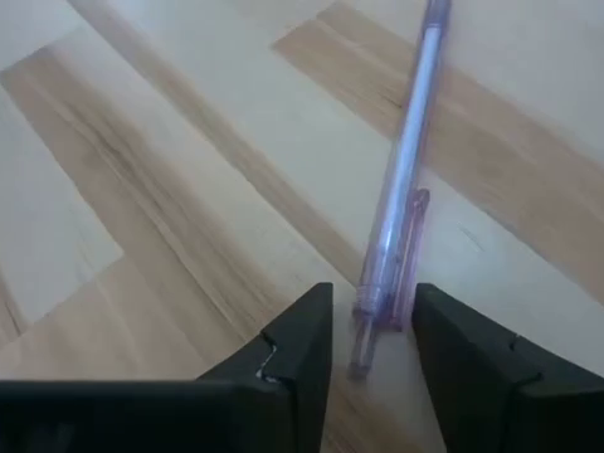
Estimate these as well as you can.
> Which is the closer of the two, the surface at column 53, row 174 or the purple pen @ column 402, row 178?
the purple pen @ column 402, row 178
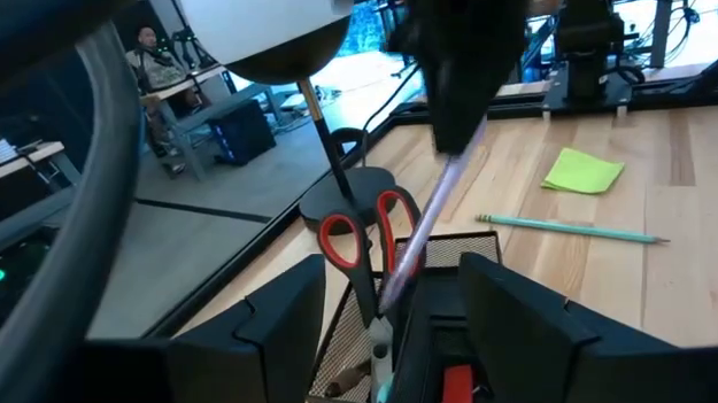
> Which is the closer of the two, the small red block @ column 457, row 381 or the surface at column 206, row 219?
the small red block @ column 457, row 381
